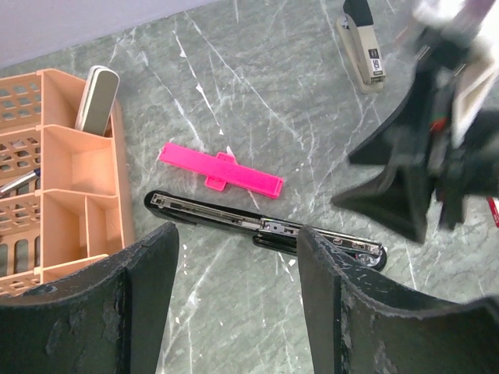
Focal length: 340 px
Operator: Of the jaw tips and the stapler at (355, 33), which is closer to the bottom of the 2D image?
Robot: The jaw tips.
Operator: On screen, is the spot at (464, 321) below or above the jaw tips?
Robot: Below.
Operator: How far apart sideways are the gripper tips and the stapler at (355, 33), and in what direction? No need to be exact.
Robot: 6 inches right.
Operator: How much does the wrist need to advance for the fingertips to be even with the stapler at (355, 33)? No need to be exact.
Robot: 16 inches.
